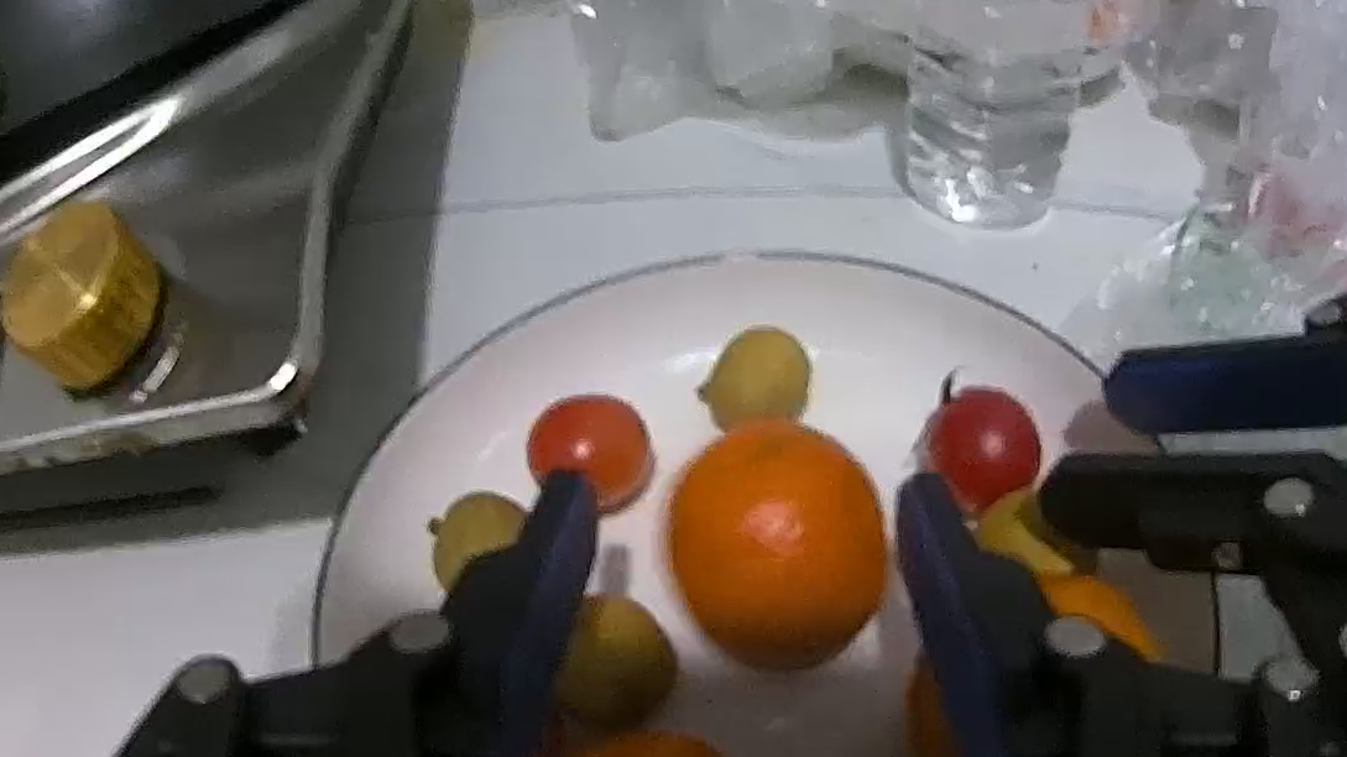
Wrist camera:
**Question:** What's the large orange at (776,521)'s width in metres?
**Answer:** 0.037 m

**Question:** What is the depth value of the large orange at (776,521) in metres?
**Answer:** 0.115 m

